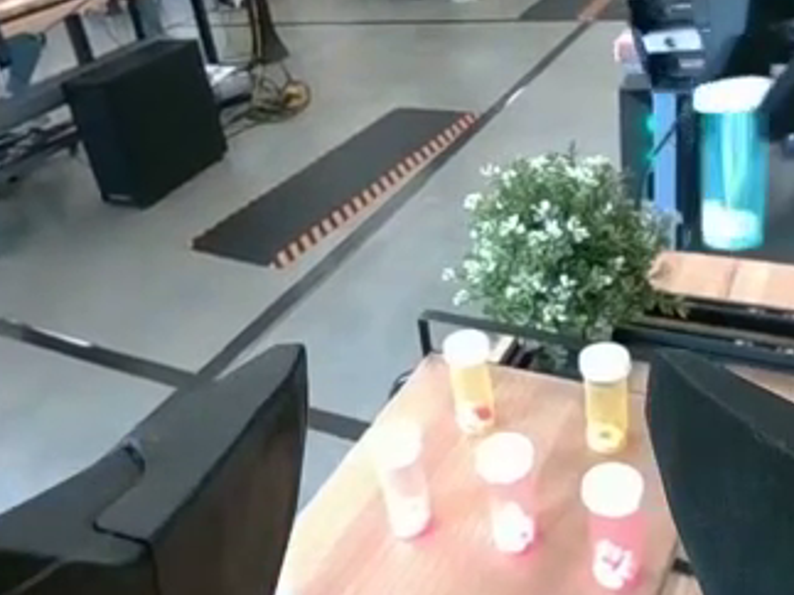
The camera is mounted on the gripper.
Given the gripper's current pointing direction, how far ahead of the fingertips is the white cap at (615,483)?
[a] 76 mm
[b] 107 mm
[c] 212 mm
[d] 151 mm
=> c
In the wrist view, how should the gripper be shifted to sit in line with the white cap at (615,483)?
[a] left by 79 mm / up by 172 mm
[b] right by 79 mm / down by 172 mm
[c] left by 79 mm / down by 172 mm
[d] right by 79 mm / up by 172 mm
=> b
